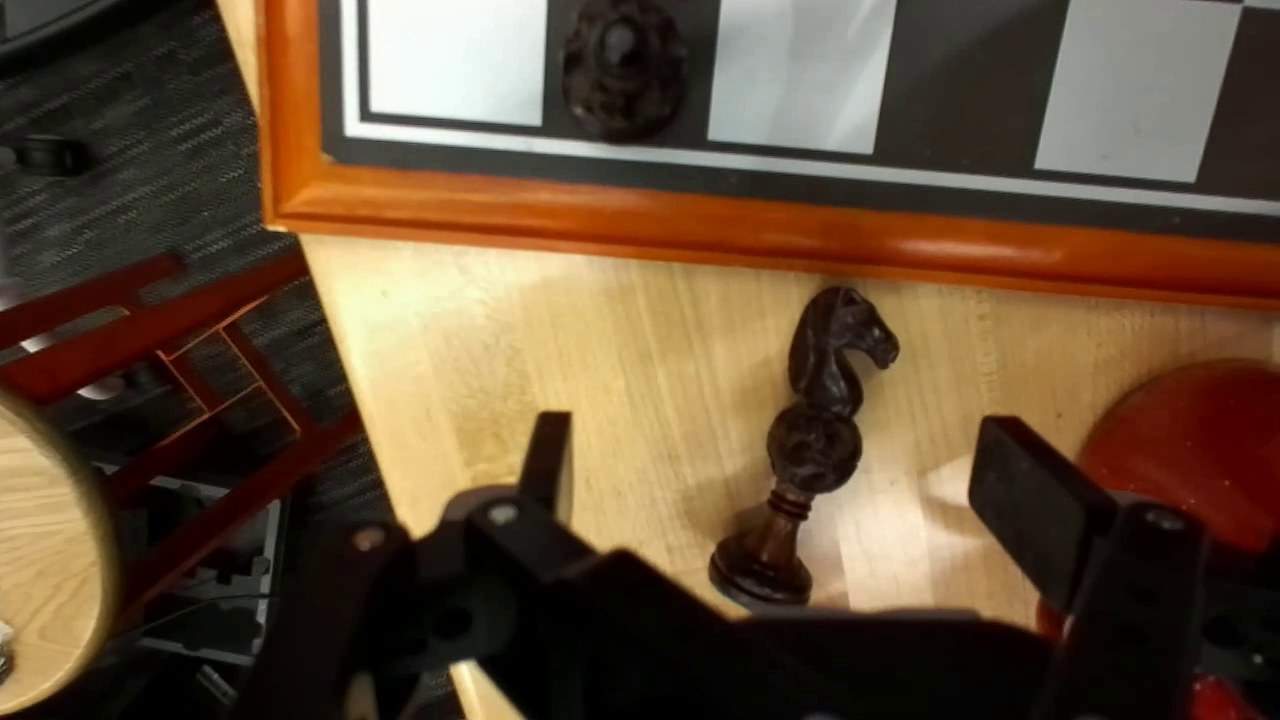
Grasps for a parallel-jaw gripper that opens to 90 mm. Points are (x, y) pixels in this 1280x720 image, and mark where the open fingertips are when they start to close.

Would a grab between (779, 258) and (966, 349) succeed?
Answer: No

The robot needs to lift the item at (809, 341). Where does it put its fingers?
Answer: [[727, 418], [880, 460]]

